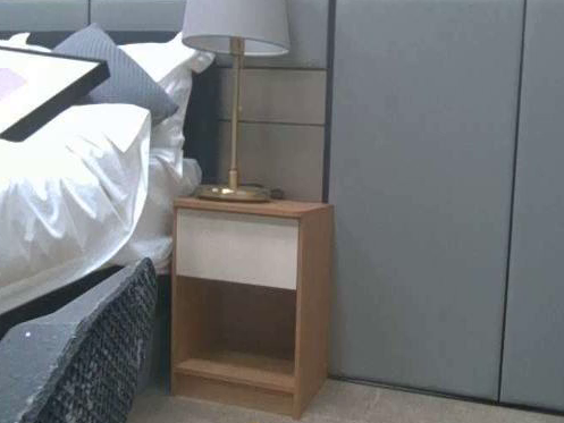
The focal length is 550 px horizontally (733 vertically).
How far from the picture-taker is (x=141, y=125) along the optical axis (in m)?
1.276

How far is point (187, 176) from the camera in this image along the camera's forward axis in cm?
153.7

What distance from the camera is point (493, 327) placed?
1.504m

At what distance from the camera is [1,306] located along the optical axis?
98.5 cm

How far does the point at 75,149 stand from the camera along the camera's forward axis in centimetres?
119.0

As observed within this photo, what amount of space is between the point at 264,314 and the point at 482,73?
820mm

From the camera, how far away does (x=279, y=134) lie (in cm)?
168.6

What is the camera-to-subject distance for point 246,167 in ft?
5.630

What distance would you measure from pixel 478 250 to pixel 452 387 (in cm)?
31.1

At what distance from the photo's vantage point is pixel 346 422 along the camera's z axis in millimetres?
1355

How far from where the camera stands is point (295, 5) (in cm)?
168.0

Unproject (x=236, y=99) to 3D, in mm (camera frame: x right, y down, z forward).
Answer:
(-124, -234, 1595)

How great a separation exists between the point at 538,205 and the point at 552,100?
0.217 metres

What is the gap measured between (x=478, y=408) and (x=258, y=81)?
0.956 metres

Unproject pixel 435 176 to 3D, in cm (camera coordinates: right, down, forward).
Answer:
(43.7, -7.4, 154.7)

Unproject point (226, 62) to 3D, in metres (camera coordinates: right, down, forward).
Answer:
(-0.163, -0.333, 1.716)

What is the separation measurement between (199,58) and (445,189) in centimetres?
76.7

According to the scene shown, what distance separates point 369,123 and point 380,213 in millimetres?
201
